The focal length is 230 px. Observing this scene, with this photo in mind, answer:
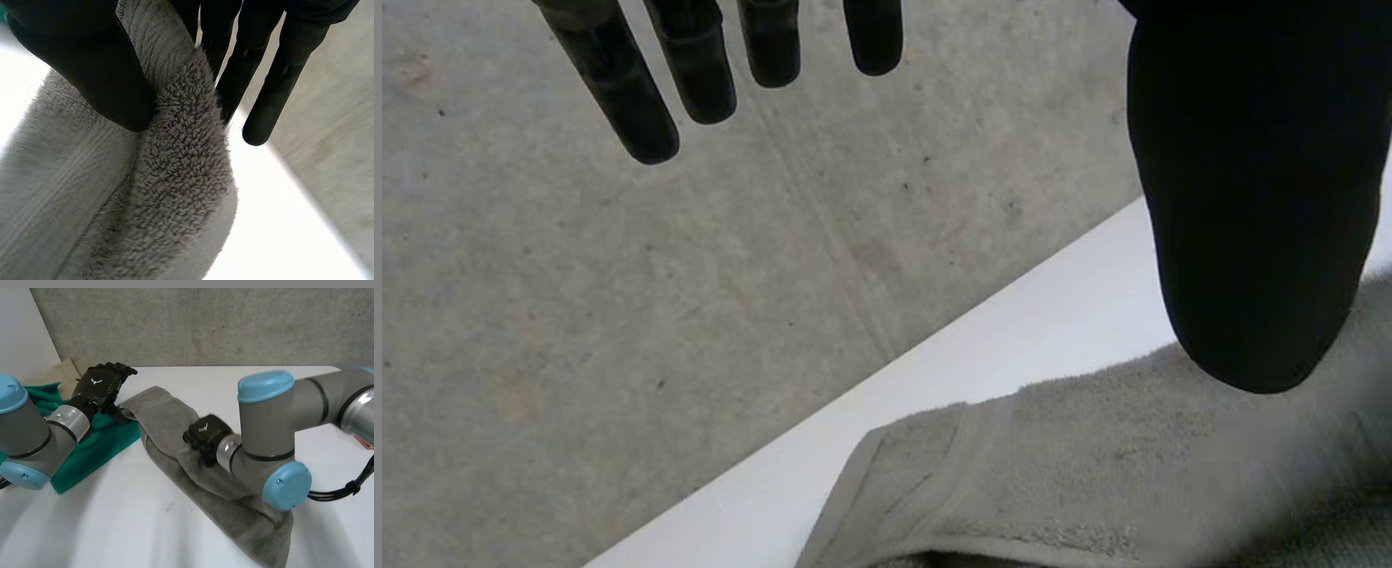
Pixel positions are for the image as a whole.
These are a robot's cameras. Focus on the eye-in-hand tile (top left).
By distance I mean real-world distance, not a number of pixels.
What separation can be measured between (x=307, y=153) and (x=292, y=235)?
0.28 meters

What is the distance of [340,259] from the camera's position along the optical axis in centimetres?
44.2

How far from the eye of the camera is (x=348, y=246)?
0.51m

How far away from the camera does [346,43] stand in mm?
544

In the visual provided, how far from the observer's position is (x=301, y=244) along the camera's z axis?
39.2 cm

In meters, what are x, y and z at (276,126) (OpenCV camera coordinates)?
(0.264, -0.034, 0.662)

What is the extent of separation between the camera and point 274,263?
1.051 feet

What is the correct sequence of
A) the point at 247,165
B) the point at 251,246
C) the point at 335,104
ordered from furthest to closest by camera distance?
the point at 335,104, the point at 247,165, the point at 251,246

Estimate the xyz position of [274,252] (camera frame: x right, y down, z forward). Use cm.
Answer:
(13.2, 16.9, 33.6)

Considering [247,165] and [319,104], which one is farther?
[319,104]

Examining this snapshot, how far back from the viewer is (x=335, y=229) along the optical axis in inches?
20.47

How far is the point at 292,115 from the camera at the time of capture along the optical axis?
0.63 m

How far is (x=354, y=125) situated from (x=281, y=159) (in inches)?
7.15

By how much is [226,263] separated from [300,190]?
13.82 inches

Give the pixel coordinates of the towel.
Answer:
(175, 192)

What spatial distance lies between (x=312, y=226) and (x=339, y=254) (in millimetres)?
71

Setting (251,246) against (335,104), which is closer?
(251,246)

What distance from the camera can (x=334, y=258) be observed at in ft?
1.40
